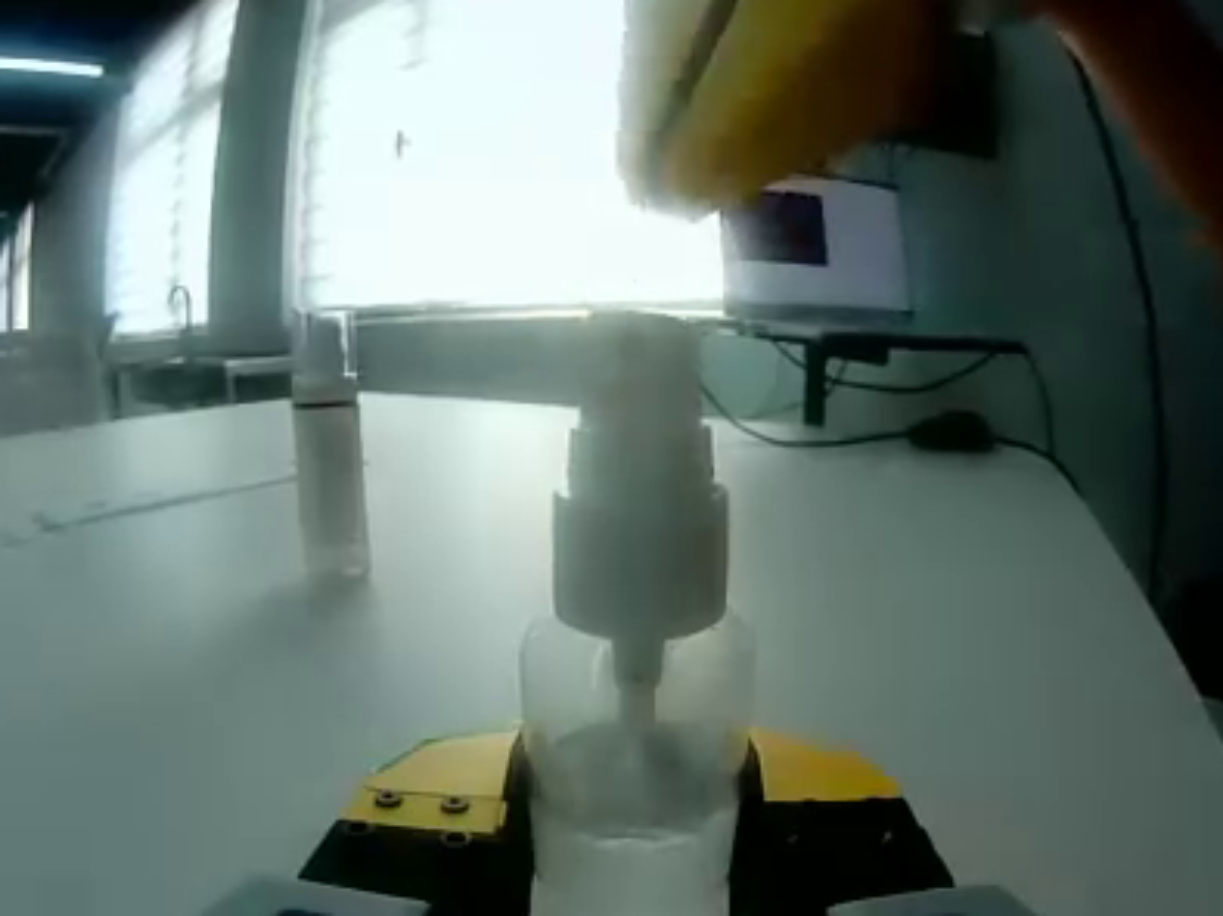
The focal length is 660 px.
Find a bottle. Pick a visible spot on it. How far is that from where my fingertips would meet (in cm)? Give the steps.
Where the fingertips would meet: pixel (592, 705), depth: about 12.4 cm
Bottle: pixel (637, 666), depth: about 8.0 cm
Forward = object depth - fingertip depth = 8.0 - 12.4 = -4.4 cm
Right of the fingertips: about 0.7 cm
Down from the fingertips: about -2.3 cm
Straight-line distance = sqrt(forward^2 + right^2 + down^2) = sqrt((-4.4)^2 + 0.7^2 + (-2.3)^2) = 5.0 cm
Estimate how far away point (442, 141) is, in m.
1.659
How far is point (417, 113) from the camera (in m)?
1.698
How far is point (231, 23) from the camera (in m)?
2.311
